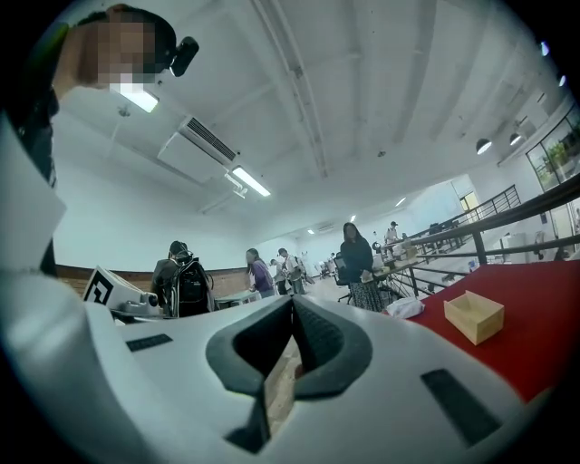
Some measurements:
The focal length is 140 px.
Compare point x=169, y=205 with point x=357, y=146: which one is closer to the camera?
point x=169, y=205
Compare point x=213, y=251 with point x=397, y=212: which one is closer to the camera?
point x=213, y=251
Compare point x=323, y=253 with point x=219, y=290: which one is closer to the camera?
point x=219, y=290
